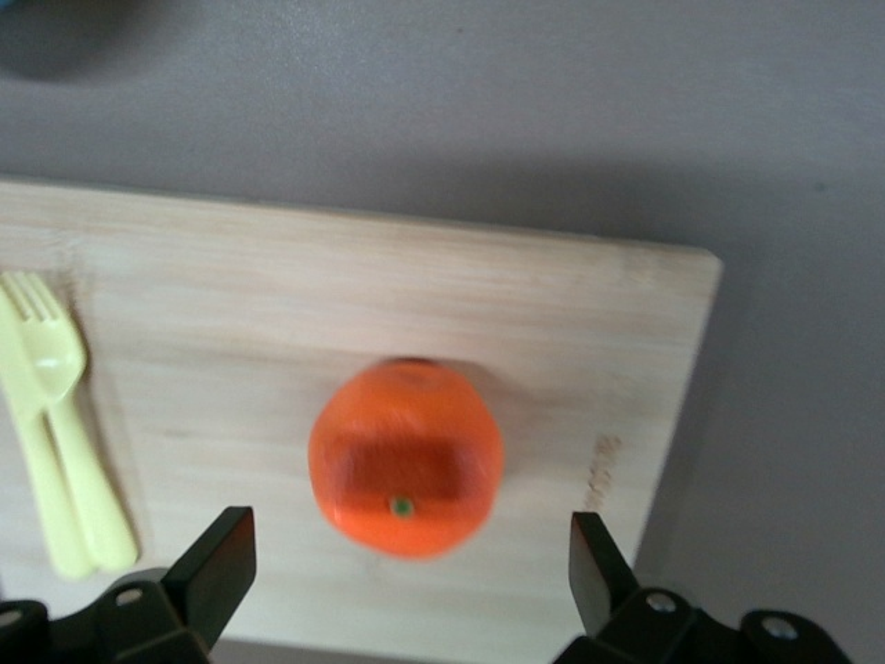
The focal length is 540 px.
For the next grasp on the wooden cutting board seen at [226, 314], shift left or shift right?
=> Left.
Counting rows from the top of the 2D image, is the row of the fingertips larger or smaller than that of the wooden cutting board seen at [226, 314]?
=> Larger.
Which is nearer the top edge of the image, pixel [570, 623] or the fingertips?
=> The fingertips.
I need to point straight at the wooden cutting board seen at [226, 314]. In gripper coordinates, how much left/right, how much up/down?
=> Left: 3.2 in, then up: 2.6 in.
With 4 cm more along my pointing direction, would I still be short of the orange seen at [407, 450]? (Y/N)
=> N.
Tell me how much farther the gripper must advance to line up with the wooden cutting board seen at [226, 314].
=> 2.6 in.
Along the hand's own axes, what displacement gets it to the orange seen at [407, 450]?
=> Left: 0.1 in, then up: 0.8 in, then forward: 0.9 in.
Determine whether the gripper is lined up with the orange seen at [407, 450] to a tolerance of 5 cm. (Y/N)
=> Y.
